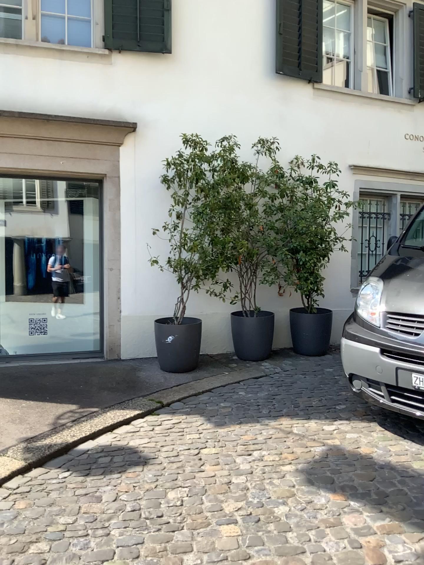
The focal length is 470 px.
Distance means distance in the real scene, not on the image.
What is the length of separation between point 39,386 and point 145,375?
40.8 inches

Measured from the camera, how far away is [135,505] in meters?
2.51

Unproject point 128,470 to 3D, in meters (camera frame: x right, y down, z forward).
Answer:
(-0.52, 1.17, 2.91)

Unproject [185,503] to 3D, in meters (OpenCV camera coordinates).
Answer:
(-0.15, 1.19, 2.51)

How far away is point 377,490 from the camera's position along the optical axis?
258 cm

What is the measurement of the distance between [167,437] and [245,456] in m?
0.64

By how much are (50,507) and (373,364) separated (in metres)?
2.31

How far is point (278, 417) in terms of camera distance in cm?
376

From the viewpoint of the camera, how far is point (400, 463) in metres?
2.90

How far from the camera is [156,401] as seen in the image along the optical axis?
412 cm

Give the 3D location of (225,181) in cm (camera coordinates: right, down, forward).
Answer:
(13, -105, 494)

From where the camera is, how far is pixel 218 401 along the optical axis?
414 cm

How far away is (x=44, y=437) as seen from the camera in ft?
11.1

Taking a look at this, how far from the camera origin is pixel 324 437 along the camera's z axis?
3330mm

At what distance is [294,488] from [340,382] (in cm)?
215

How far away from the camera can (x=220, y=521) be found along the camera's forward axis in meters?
2.34
